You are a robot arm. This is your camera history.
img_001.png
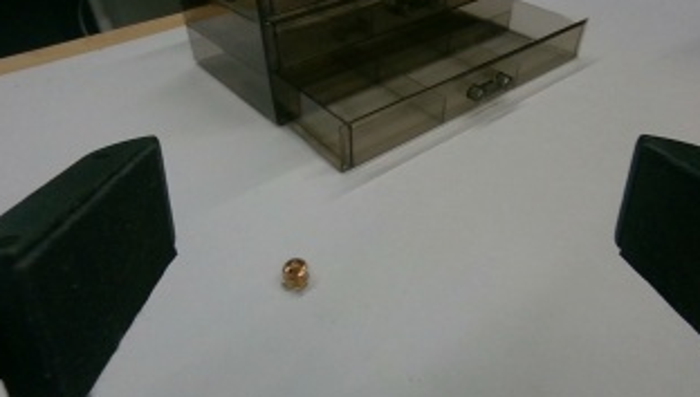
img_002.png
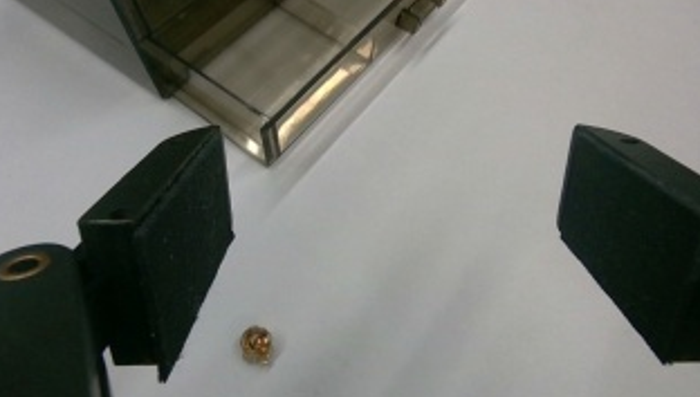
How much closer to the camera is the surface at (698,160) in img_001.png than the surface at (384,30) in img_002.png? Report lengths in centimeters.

16.1 cm

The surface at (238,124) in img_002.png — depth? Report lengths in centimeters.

22.0 cm

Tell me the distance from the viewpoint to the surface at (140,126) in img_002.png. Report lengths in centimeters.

23.6 cm

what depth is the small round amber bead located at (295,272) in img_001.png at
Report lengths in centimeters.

21.3 cm

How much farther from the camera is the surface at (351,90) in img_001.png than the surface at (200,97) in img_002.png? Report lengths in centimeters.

10.9 cm

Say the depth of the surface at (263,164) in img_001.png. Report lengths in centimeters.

29.0 cm

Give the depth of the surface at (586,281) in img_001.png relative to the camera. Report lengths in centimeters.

20.8 cm

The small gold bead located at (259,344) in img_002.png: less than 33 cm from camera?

Yep

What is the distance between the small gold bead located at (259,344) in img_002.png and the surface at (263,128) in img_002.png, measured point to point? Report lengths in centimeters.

8.4 cm

